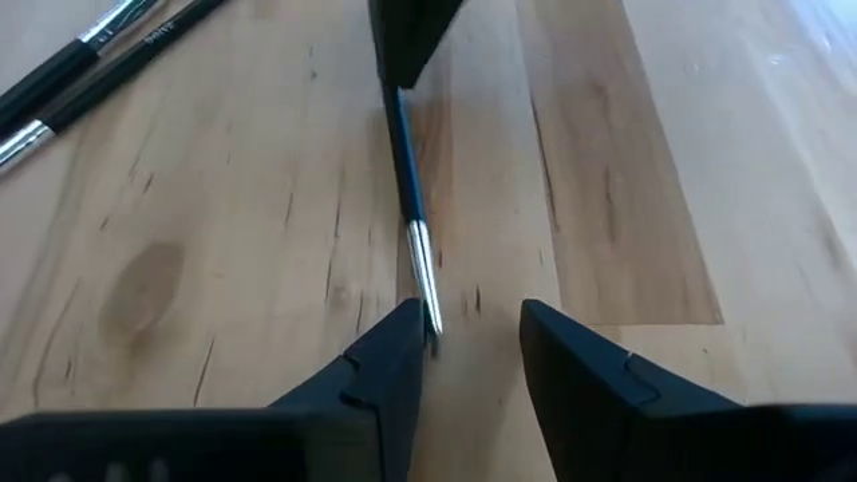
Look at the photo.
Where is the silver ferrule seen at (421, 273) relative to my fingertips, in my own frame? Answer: Approximately 1.5 centimeters left, 0.7 centimeters up and 1.0 centimeters forward.
